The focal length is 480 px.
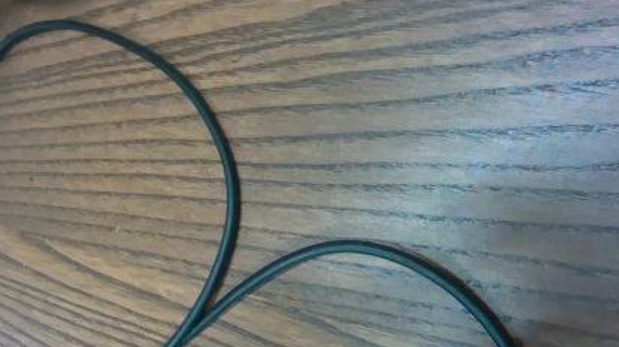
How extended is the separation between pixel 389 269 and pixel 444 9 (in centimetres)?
7.9

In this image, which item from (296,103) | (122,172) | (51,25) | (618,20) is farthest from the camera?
(51,25)

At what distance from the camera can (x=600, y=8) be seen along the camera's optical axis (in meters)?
0.14

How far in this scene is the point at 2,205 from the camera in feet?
0.73

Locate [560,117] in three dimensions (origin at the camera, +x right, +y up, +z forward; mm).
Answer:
(66, 14, 136)

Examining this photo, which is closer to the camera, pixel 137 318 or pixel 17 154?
pixel 137 318

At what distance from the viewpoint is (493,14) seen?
0.478 ft

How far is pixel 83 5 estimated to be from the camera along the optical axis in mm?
213

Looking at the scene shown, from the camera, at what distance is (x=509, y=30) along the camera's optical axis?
0.470 ft

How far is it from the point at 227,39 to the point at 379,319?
0.369 ft

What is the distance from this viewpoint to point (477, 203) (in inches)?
5.54

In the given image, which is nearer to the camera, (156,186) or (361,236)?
(361,236)

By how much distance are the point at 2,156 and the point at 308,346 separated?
0.592 feet

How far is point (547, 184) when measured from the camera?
0.443 feet

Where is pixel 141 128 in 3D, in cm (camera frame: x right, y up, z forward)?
(-6.8, 1.8, 19.2)

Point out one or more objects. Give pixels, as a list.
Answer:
- looping cable (230, 197)

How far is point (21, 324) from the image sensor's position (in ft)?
0.68
